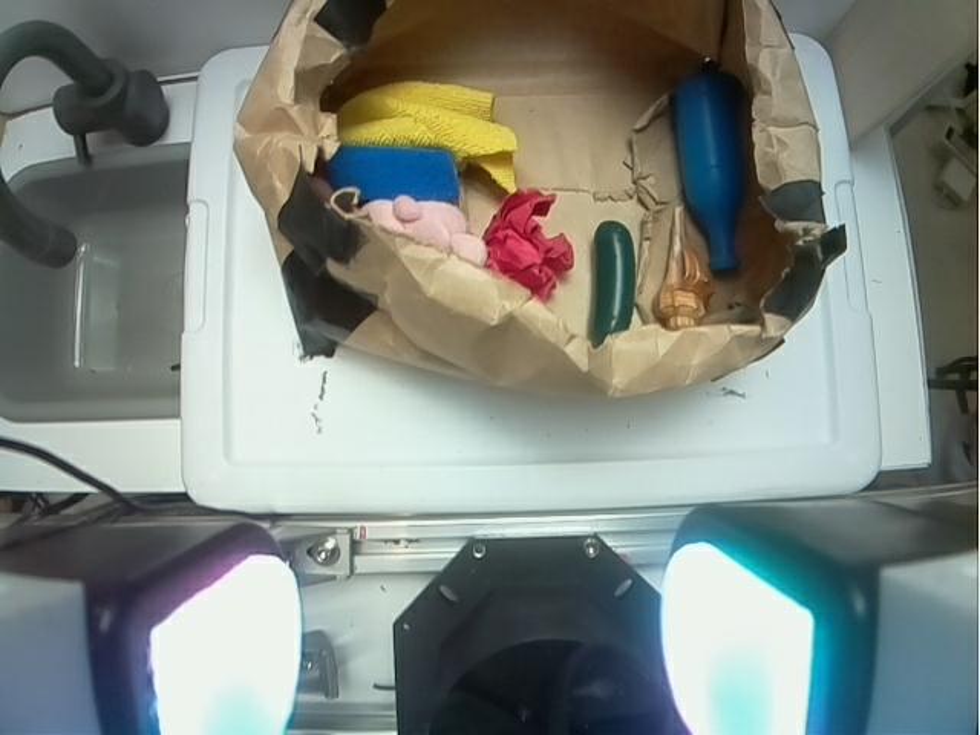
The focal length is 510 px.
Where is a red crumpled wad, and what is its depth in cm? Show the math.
Pixel: (529, 242)
Edge pixels: (495, 215), (573, 263)
Apparent size = √((573 − 495)² + (263 − 215)²) = 92 px
Actual size ≈ 5.1 cm
Depth = focal length × actual size / apparent size = 510 × 5.1 / 92 = 28.3 cm
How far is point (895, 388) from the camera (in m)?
0.284
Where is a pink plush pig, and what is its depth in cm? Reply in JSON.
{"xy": [415, 219], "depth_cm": 26.0}
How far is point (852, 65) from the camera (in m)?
0.277
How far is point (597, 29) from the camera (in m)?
0.285
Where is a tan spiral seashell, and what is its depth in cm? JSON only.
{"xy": [682, 284], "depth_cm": 26.9}
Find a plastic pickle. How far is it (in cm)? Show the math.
Pixel: (611, 280)
Edge pixels: (593, 283), (634, 285)
Apparent size = √((634 − 593)² + (285 − 283)²) = 41 px
Actual size ≈ 2.2 cm
Depth = focal length × actual size / apparent size = 510 × 2.2 / 41 = 27.4 cm
